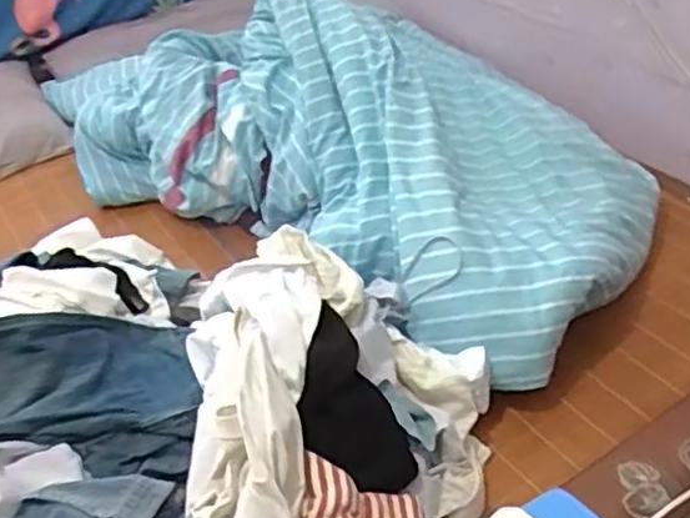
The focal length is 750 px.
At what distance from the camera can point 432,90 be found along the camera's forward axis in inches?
53.45

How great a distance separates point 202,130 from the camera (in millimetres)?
1452

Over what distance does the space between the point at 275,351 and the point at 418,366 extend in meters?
0.211

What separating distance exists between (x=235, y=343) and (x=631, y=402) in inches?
22.37

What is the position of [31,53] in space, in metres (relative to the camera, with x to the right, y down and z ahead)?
(-0.894, -0.587, 2.146)

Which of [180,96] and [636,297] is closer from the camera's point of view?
[636,297]

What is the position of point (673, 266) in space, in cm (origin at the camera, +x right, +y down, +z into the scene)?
(53.9, 1.3, 124.3)

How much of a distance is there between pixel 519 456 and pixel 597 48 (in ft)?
3.091

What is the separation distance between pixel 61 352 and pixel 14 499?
19.9 centimetres

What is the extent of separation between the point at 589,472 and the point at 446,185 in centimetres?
45.2

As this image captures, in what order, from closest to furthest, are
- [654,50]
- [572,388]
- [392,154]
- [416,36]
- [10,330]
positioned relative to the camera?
[10,330] → [572,388] → [392,154] → [654,50] → [416,36]

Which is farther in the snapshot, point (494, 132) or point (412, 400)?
point (494, 132)

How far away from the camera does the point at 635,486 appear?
3.162 ft

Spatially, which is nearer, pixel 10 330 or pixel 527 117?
pixel 10 330

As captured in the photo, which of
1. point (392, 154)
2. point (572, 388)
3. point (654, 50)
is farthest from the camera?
point (654, 50)

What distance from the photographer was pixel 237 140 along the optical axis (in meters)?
1.431

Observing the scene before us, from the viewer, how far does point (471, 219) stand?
1.120 m

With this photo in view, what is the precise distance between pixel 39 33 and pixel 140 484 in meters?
1.638

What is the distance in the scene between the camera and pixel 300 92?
137.3 centimetres

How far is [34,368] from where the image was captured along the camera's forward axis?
953mm

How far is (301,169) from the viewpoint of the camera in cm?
135.4

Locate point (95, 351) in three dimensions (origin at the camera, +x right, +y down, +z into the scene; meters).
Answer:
(-0.342, 0.126, 1.018)

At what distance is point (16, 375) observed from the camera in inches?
37.30
